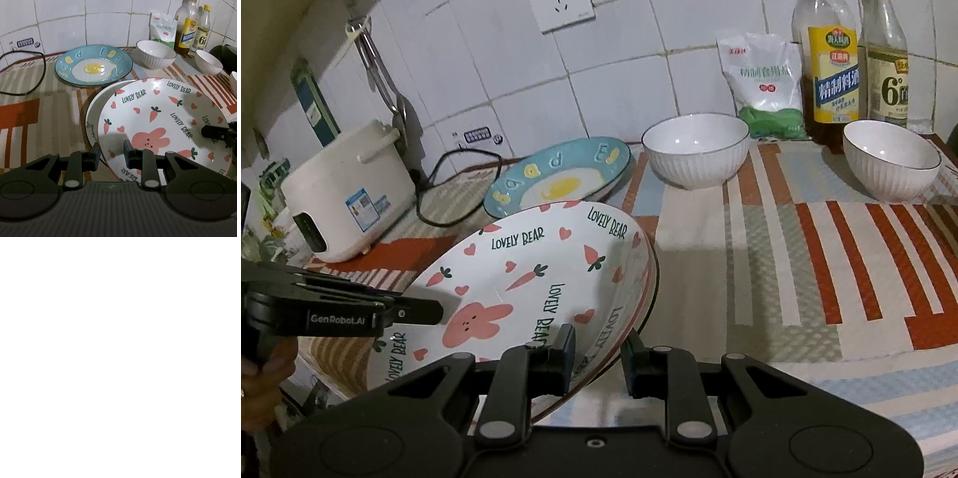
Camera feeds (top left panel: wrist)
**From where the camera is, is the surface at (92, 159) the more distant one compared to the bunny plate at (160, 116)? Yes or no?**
No.

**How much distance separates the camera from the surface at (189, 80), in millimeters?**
Approximately 361 millimeters.

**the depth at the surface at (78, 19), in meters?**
Approximately 0.321 meters.

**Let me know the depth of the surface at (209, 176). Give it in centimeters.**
Approximately 5.9 centimeters.

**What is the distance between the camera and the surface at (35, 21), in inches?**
Approximately 10.7 inches.

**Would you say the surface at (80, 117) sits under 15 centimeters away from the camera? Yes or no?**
No.

